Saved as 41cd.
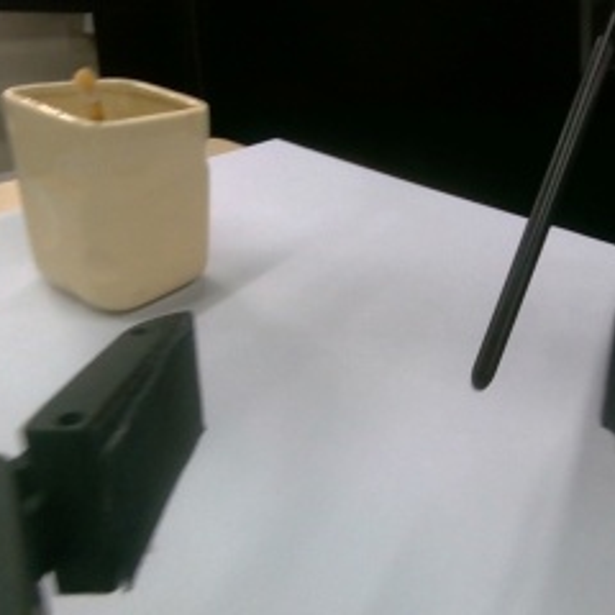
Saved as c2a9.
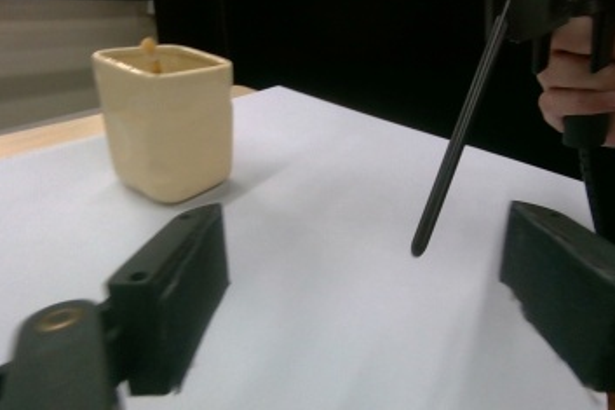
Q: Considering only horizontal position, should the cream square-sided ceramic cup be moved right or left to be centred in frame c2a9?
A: right
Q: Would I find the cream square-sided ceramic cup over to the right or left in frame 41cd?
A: left
